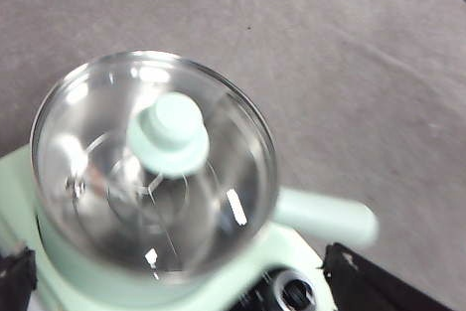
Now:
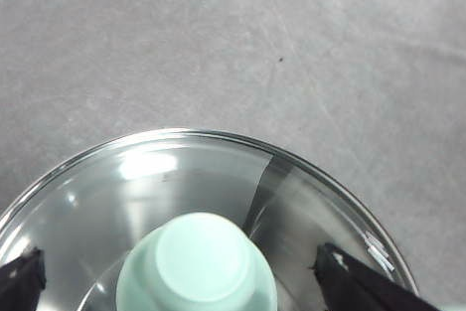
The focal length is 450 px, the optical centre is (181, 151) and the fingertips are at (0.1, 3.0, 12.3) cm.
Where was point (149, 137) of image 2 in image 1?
[155, 56]
